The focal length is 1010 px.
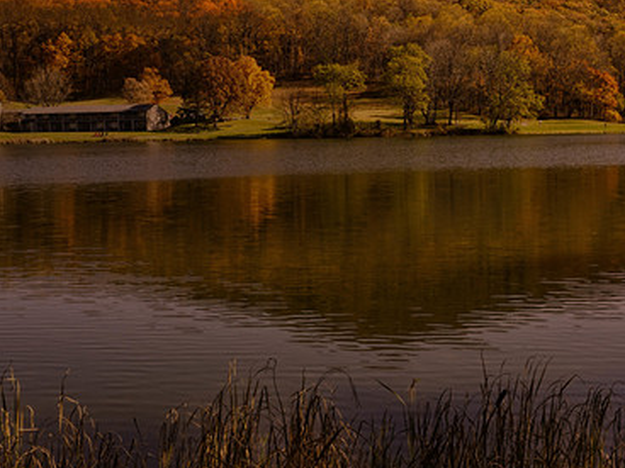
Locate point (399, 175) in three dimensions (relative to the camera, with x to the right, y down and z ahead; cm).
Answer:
(571, -384, 6583)

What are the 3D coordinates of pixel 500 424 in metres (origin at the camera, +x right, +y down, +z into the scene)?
(1.65, 1.67, 9.02)

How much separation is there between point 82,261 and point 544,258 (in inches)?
559

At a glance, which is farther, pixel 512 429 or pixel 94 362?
pixel 94 362

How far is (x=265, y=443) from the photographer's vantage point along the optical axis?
34.9 ft

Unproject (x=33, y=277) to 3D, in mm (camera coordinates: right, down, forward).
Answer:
(-7880, 1195, 29073)

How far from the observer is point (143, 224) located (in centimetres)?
4170

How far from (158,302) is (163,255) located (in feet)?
28.2

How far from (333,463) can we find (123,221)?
3519 cm

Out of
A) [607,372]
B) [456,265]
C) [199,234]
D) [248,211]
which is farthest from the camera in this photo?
[248,211]

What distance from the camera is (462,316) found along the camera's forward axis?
22136 mm

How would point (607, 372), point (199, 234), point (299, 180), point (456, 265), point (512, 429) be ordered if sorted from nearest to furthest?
point (512, 429) → point (607, 372) → point (456, 265) → point (199, 234) → point (299, 180)

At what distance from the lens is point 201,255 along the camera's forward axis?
1295 inches

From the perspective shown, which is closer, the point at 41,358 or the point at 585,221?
the point at 41,358

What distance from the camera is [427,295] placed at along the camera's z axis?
81.0ft

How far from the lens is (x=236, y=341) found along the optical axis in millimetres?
20141

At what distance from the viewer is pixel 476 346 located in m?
19.1

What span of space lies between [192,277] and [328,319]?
7396 mm

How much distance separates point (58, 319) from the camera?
22.8 metres

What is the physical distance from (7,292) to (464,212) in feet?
73.3

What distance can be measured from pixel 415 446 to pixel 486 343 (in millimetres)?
9711

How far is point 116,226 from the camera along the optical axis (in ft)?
135

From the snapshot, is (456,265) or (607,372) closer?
(607,372)
